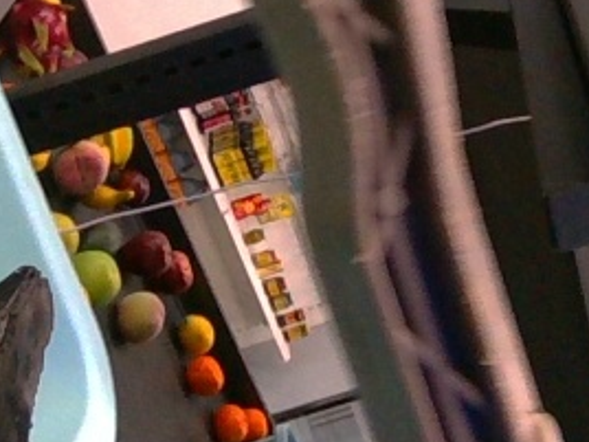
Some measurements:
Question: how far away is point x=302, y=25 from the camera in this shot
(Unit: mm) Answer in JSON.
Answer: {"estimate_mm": 85}

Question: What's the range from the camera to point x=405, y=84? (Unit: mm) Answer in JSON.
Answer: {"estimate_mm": 89}

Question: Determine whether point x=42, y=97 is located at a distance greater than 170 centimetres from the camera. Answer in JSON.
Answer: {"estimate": false}

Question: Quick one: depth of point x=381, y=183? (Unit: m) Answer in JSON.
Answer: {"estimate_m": 0.088}

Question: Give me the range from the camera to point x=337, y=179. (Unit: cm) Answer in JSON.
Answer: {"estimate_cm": 8.8}

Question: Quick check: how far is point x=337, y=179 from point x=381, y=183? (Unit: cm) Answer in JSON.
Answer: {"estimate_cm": 0.5}

